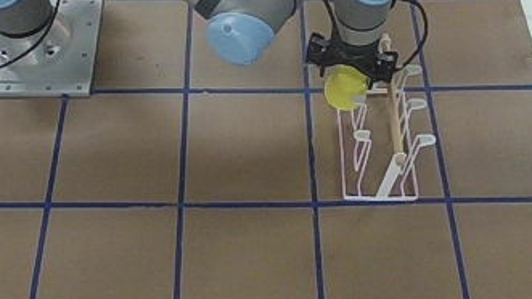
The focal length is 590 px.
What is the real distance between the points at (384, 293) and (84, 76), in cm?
69.8
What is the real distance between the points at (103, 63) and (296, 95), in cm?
40.0
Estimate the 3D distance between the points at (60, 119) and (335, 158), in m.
0.533
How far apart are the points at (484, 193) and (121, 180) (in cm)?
65.8
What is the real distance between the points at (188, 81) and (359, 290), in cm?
51.3
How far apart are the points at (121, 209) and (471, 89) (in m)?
0.718
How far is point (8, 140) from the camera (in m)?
1.127
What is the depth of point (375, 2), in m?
0.754
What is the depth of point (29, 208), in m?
1.060
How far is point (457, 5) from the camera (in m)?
1.285
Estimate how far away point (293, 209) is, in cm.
105.5
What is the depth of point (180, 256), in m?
1.018
